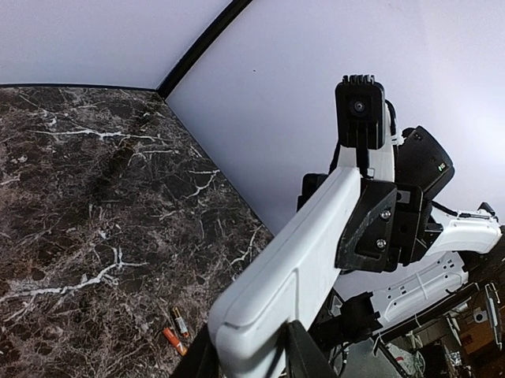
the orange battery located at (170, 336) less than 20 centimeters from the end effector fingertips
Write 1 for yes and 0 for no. 0
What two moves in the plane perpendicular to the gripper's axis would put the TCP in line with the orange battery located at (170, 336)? left: 9.9 centimeters and down: 20.7 centimeters
